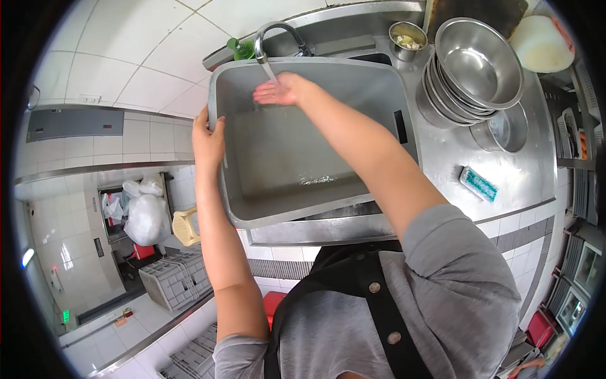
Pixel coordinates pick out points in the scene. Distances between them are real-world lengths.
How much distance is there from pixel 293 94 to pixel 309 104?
0.053 metres

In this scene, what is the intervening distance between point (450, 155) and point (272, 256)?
65.16 inches

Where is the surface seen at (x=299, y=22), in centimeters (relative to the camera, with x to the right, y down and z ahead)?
(-3.8, -47.2, 40.7)

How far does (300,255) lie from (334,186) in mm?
1166

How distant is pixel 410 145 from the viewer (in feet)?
1.649

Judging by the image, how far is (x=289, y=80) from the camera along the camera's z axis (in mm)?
389

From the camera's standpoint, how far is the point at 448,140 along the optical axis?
1.577 ft

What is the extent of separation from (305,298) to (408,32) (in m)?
0.733

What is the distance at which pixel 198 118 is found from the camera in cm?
32.0

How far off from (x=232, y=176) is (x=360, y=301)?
0.568m

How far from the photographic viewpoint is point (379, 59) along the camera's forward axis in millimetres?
519

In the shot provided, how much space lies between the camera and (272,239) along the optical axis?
2.276 feet

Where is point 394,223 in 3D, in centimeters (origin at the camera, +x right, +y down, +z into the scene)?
(10.8, 4.8, 24.0)

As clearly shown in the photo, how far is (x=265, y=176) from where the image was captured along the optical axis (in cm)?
68.1

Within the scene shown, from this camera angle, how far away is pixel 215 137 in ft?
1.046

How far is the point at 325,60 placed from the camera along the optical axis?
0.401 m

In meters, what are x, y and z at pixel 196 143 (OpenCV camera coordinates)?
(-0.216, -0.082, 0.307)
